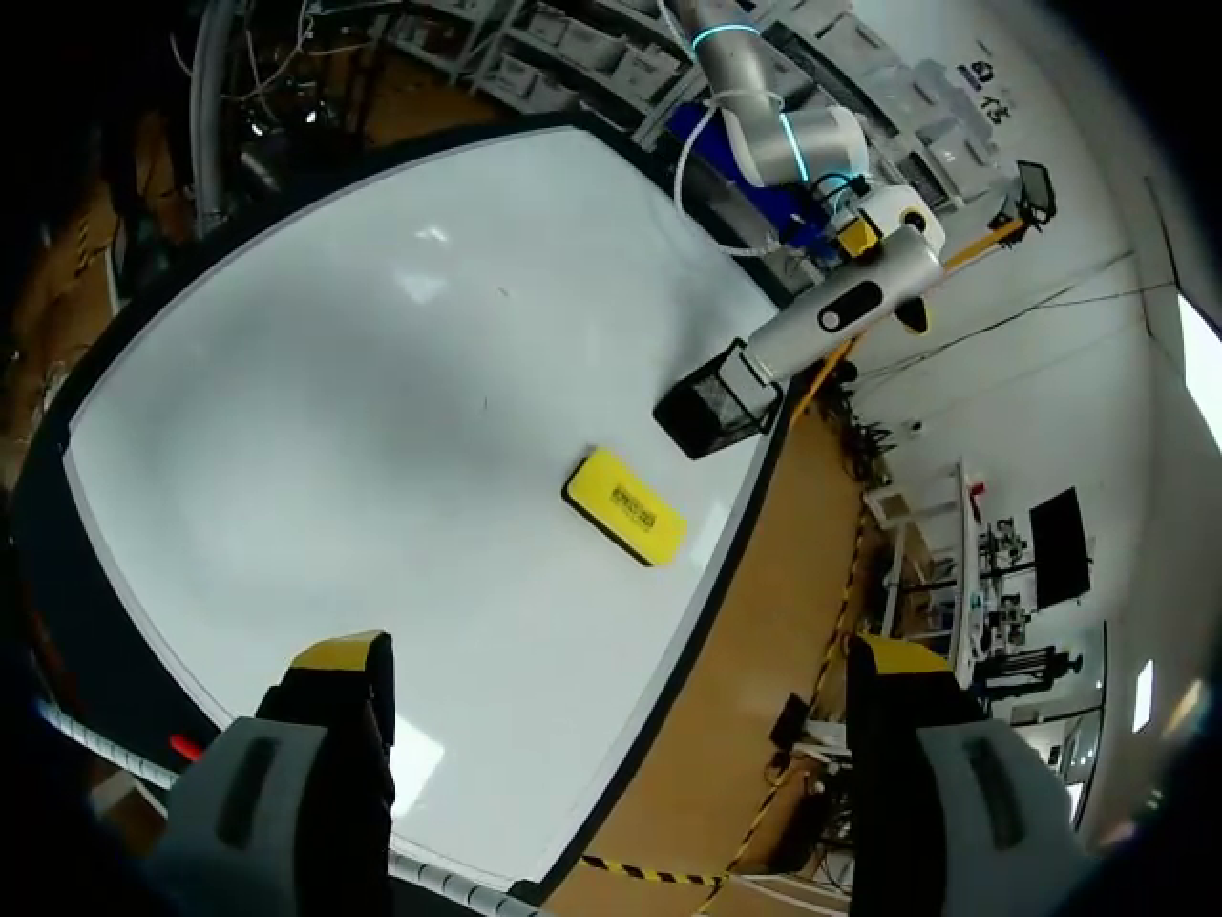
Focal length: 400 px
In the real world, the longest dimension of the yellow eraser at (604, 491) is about 11.1 cm.
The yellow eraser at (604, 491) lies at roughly 32.9 cm from the camera.
